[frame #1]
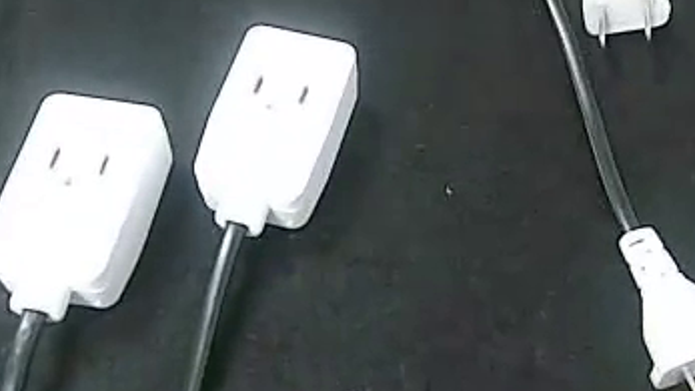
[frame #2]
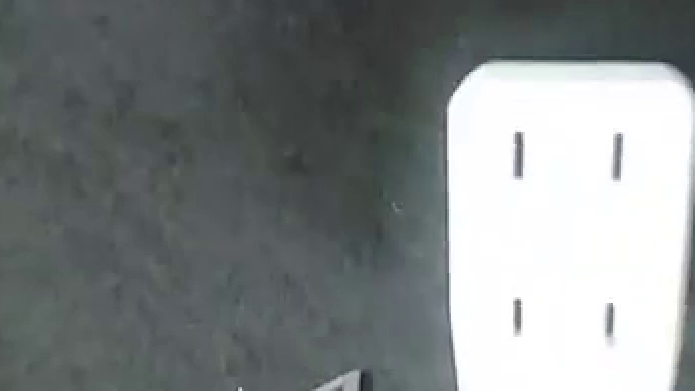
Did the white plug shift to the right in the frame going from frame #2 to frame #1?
No

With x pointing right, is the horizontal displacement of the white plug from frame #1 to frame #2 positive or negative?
Positive

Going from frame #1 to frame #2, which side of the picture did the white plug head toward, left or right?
Right

